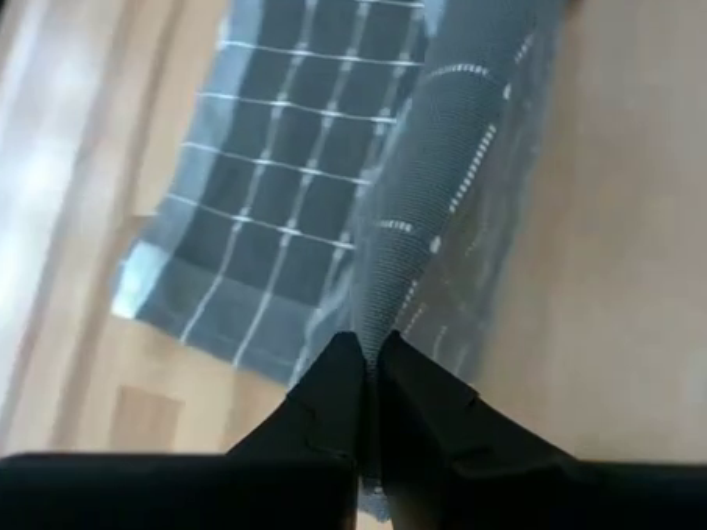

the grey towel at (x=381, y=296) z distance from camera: 4.1 in
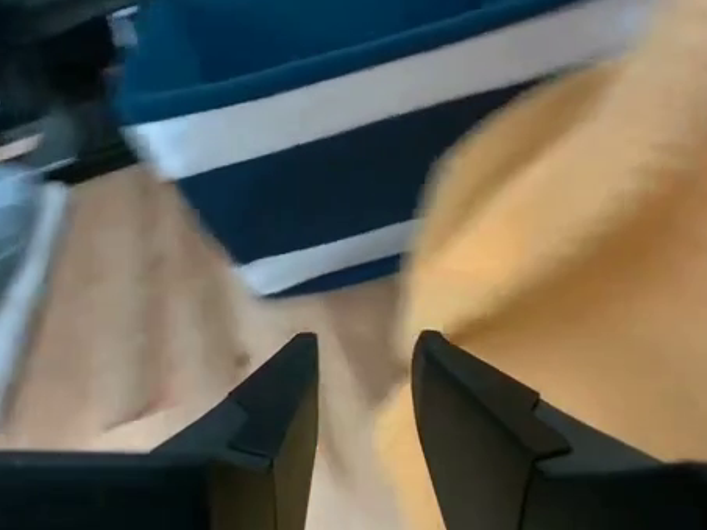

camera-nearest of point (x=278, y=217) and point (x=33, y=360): point (x=278, y=217)
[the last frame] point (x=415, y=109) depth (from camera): 8.1 in
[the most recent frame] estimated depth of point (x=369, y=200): 9.4 in
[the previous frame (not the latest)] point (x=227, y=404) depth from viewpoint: 10.1 in
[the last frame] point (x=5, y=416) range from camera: 10.4 in
